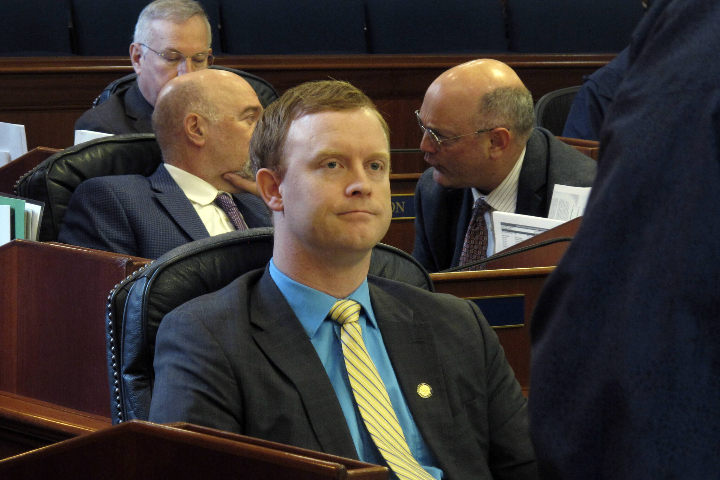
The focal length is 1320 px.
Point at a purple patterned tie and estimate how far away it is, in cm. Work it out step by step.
Location: (476, 236)
Endpoints: (471, 269), (482, 198)
Size in the image = sqrt((482 - 471)**2 + (269 - 198)**2) = 72 px
Actual size ~ 13.9 cm
Distance from the camera = focal length * actual size / size in the image = 1320 * 13.9 / 72 = 254.8 cm
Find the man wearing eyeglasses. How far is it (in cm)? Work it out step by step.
Location: (483, 162)
Endpoints: (448, 267), (512, 70)
Size in the image = sqrt((512 - 448)**2 + (267 - 70)**2) = 207 px
Actual size ~ 41.6 cm
Distance from the camera = focal length * actual size / size in the image = 1320 * 41.6 / 207 = 265.3 cm
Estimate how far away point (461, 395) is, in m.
1.685
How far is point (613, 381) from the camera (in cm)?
115.8
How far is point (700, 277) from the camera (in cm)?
114.2
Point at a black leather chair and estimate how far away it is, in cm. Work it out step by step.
Location: (186, 286)
Endpoints: (108, 340), (396, 248)
Size in the image = sqrt((396 - 108)**2 + (340 - 248)**2) = 302 px
Actual size ~ 39.6 cm
Distance from the camera = focal length * actual size / size in the image = 1320 * 39.6 / 302 = 173.1 cm
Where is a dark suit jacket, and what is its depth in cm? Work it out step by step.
Location: (141, 214)
Endpoints: (65, 216), (268, 213)
Size in the image = sqrt((268 - 65)**2 + (216 - 213)**2) = 203 px
Actual size ~ 35.5 cm
Distance from the camera = focal length * actual size / size in the image = 1320 * 35.5 / 203 = 230.8 cm
